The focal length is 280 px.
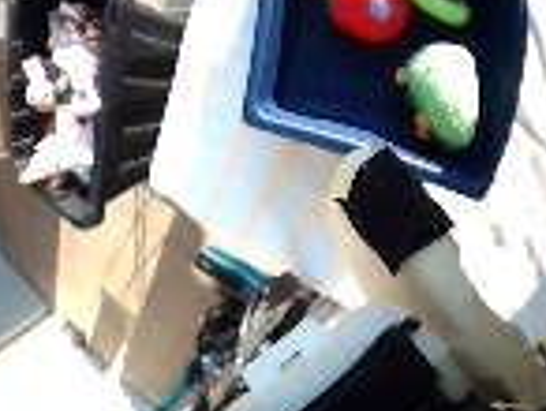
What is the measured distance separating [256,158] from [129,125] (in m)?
0.320

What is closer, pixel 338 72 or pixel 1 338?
pixel 338 72

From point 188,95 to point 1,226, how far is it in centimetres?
344.9

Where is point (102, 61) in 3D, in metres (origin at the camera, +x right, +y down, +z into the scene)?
(-0.262, -0.240, 0.367)

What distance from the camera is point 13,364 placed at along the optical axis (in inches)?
72.17

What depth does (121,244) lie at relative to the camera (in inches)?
65.14

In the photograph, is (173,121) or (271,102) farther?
(173,121)

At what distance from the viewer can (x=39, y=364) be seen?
202.0 cm

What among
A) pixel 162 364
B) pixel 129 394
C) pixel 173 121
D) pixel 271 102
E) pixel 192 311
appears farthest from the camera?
pixel 129 394

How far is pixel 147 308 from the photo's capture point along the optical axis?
182.4 centimetres

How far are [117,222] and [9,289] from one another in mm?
2348

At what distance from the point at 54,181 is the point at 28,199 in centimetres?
203.6

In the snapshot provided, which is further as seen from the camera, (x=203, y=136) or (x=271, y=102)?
(x=203, y=136)

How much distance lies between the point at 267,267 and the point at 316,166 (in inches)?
7.04

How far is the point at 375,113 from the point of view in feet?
1.053

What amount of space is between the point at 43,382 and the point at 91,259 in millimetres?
1633

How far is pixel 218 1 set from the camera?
11.95 inches

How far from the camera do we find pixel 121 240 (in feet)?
5.388

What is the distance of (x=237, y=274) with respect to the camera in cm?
54.5

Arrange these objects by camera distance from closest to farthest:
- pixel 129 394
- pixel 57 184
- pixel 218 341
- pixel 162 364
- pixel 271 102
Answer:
1. pixel 271 102
2. pixel 57 184
3. pixel 218 341
4. pixel 162 364
5. pixel 129 394

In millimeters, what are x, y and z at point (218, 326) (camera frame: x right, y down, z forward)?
(-121, 314, 702)

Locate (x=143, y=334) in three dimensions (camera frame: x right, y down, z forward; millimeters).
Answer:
(-933, 1053, 1980)

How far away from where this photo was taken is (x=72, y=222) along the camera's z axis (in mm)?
532
